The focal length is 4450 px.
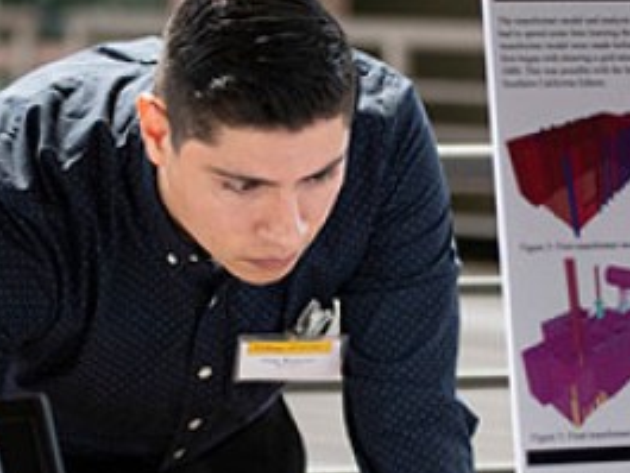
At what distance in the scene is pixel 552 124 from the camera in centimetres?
409

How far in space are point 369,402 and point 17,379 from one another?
0.37m

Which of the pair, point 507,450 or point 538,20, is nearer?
point 538,20

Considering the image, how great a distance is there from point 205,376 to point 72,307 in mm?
221

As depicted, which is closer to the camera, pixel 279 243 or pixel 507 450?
pixel 279 243

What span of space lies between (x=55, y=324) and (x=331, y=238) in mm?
300

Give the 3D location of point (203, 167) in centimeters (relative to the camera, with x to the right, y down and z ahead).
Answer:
(-10, -6, 401)

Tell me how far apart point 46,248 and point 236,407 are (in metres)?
0.50

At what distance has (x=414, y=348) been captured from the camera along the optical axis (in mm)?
4667

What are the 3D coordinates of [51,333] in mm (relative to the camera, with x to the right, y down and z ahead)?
(-268, 99, 4519)

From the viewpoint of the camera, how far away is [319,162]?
398cm

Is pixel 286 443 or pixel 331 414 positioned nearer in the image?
pixel 286 443

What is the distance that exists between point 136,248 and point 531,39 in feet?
1.87

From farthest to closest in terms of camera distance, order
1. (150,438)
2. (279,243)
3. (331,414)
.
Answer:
(331,414), (150,438), (279,243)

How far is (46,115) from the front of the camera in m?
4.49

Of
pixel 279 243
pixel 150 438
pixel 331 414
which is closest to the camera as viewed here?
pixel 279 243

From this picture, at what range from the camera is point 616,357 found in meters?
4.09

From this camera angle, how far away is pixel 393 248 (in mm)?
4621

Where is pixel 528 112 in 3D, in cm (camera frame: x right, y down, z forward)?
(20, -11, 408)

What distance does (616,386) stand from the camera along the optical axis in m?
4.09

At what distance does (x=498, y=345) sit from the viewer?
473 inches

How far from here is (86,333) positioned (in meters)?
4.56

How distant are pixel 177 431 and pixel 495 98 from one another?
84 cm
